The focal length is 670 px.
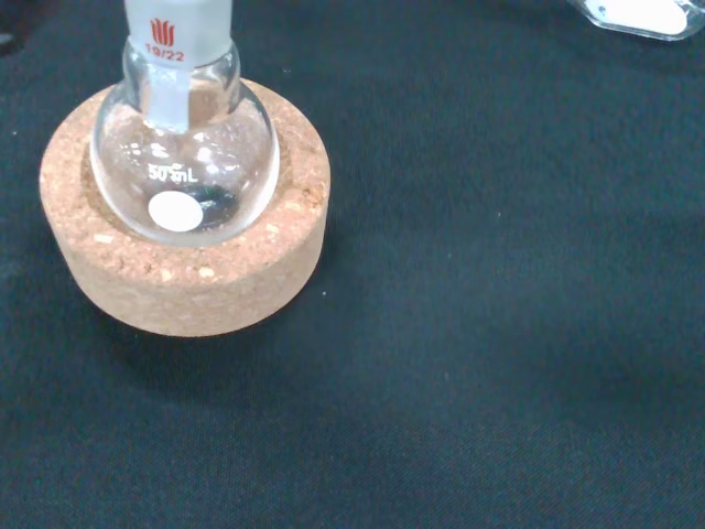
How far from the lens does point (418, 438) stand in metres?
0.172

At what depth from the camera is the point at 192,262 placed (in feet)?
0.516

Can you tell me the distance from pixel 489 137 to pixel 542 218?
0.037m

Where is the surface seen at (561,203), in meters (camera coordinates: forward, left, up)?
(0.221, -0.067, 0.020)

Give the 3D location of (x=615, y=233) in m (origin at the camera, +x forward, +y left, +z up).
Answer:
(0.217, -0.083, 0.010)

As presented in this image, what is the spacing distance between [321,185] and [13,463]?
9.8 centimetres

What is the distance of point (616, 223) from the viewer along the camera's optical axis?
0.219 meters

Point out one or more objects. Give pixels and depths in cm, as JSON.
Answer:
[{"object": "flask", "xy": [183, 166], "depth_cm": 15.4}]

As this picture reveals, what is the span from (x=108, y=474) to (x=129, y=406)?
17 mm

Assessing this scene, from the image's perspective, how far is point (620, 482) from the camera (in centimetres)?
17.2

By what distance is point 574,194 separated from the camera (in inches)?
8.80

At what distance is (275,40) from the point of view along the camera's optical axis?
249 millimetres

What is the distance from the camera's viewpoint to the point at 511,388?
183 millimetres

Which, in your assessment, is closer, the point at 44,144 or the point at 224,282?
the point at 224,282

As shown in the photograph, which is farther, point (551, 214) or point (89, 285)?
point (551, 214)

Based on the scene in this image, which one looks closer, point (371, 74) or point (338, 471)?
point (338, 471)

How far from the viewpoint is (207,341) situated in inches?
7.07

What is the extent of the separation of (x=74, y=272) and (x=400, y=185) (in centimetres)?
10.1
